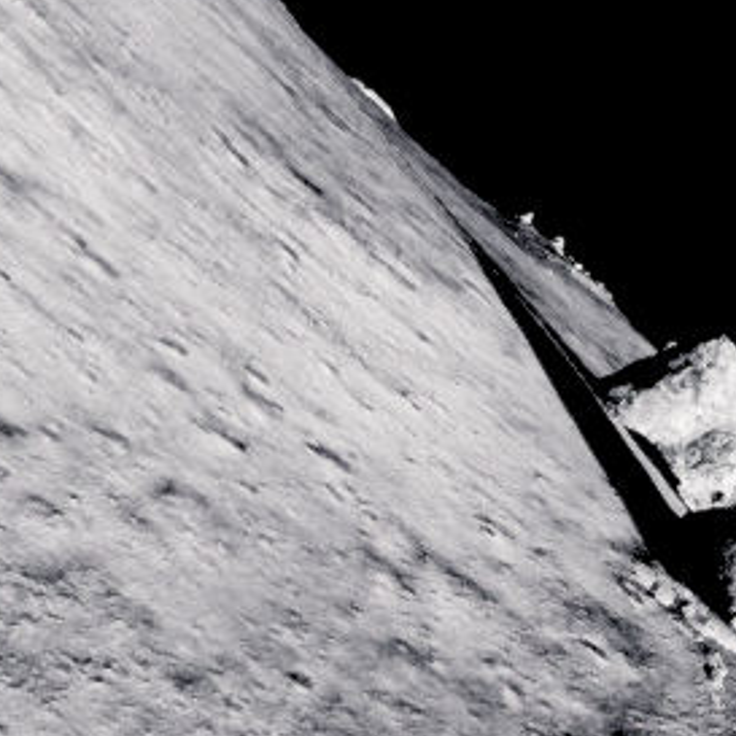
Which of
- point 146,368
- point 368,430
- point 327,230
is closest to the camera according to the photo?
point 146,368

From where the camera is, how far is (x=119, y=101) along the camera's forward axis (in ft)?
66.2

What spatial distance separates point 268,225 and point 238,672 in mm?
13412

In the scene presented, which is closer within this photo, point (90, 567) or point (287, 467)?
point (90, 567)

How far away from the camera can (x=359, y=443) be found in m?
19.0

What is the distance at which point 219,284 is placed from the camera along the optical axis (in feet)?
61.3

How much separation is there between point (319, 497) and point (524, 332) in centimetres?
2239

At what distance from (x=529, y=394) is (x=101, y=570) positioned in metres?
21.8

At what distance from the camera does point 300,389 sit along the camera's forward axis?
18578 millimetres

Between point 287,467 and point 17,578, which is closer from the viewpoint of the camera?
point 17,578

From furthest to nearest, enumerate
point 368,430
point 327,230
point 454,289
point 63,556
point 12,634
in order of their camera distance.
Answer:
point 454,289 → point 327,230 → point 368,430 → point 63,556 → point 12,634

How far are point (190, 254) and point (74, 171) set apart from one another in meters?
2.79

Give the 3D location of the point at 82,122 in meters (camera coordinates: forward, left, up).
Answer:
(18.25, 5.85, 5.00)

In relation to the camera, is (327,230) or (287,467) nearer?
(287,467)

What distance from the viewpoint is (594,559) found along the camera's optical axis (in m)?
24.2

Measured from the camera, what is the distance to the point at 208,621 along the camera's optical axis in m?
12.1

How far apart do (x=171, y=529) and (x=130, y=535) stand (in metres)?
0.80

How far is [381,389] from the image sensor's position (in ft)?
71.0

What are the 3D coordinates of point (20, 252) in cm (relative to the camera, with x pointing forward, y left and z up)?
(1409, 554, 181)

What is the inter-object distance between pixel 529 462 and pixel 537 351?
11523 millimetres

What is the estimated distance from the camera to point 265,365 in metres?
18.1

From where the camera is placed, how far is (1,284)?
1324cm

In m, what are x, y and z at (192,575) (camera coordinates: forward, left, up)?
(12.45, 2.52, -3.04)
